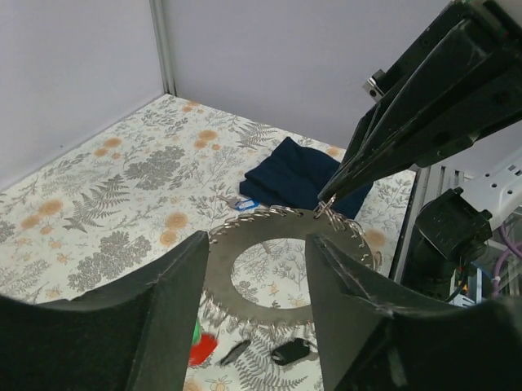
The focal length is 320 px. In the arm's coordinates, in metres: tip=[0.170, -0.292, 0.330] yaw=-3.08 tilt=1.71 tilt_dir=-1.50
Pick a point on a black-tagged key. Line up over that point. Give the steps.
Black-tagged key: pixel (296, 349)
Where the gripper would land: below the image
Offset right in the image ~ 0.071 m
Offset up in the image ~ 0.078 m
Image right, in the arm's axes = (cos(yaw), sin(yaw)) = (cos(-3.08), sin(-3.08)) = (-0.998, -0.062)
Image up, in the arm's axes = (-sin(yaw), cos(yaw)) = (0.062, -0.998)
Move = offset right * image right + offset up * image up = 0.071 * (-0.998, -0.062) + 0.078 * (0.062, -0.998) = (-0.066, -0.082) m
Target = tip + move = (0.170, -0.292) + (-0.066, -0.082) = (0.104, -0.374) m
Length of the move = sqrt((-0.066)**2 + (-0.082)**2) = 0.105 m
Lined up before moving (within 0.02 m)? 0.105 >= 0.02, so no
